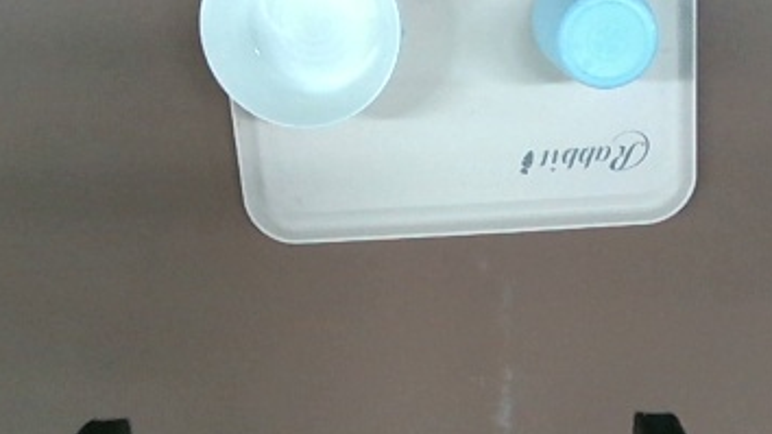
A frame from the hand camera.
If the light blue cup were pushed a little toward the right edge of the frame, would it get farther from the centre?
[1] yes
[2] no

[1]

If this image were split down the middle into two tiles, which tile would hold the light blue cup, right or left?
[1] left
[2] right

[2]

